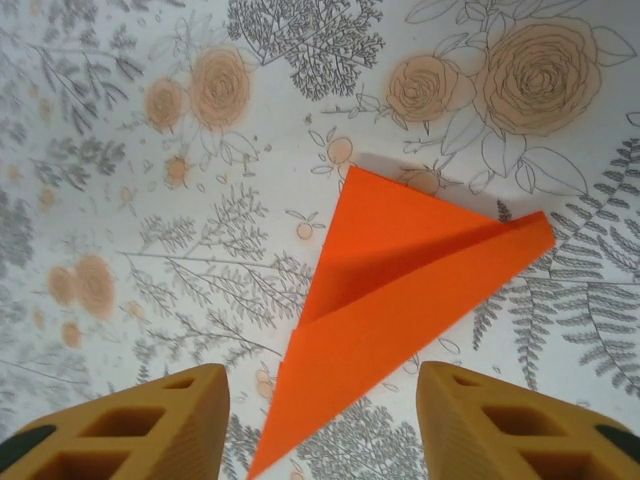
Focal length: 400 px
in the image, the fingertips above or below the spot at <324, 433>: above
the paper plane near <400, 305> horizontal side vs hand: right
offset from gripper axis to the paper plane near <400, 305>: right: 34 mm and down: 28 mm
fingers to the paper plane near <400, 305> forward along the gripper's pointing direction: 71 mm
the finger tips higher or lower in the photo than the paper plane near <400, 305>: lower
